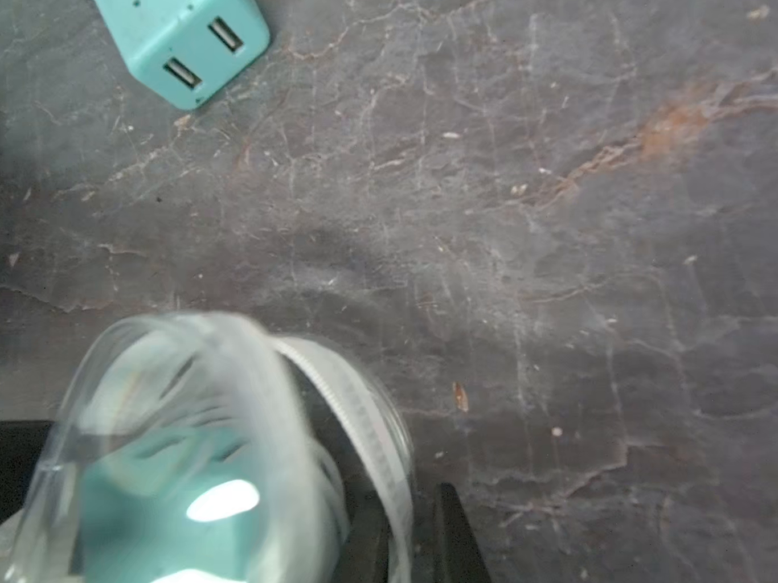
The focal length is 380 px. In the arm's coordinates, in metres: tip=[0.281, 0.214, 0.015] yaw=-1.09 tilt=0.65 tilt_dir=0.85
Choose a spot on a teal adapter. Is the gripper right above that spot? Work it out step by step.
Teal adapter: pixel (188, 27)
Spot straight below the gripper: (407, 520)
Gap right in the picture ≈ -0.060 m
Gap up in the picture ≈ 0.125 m
Picture right, in the arm's axes = (cos(yaw), sin(yaw)) = (cos(-1.09), sin(-1.09)) = (0.462, -0.887)
Picture up, in the arm's axes = (-sin(yaw), cos(yaw)) = (0.887, 0.462)
Move = gap right × picture right + gap up × picture up = -0.060 × (0.462, -0.887) + 0.125 × (0.887, 0.462) = (0.083, 0.111) m
Target = tip + move = (0.281, 0.214) + (0.083, 0.111) = (0.364, 0.325) m
Length of the move = √(0.083² + 0.111²) = 0.139 m
Lined up (within 0.02 m)? 0.139 ≥ 0.02, so no
